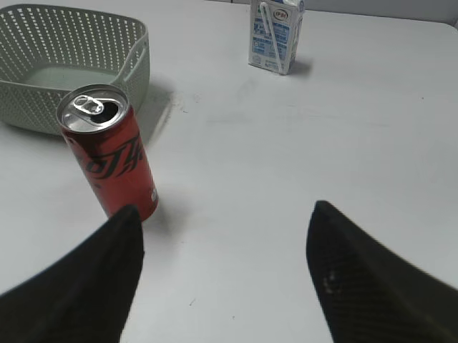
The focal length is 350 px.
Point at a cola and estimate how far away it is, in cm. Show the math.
Pixel: (111, 161)
Opposite edges: (78, 163), (142, 145)
Apparent span = sqrt((142 - 78)**2 + (163 - 145)**2) = 66 px
Actual span ~ 5.3 cm
Depth = focal length * actual span / apparent span = 350 * 5.3 / 66 = 28.1 cm
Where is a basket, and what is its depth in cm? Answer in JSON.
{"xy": [36, 106], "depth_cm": 38.8}
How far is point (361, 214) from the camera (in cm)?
38.1
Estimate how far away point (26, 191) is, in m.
0.397
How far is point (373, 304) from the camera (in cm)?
7.6
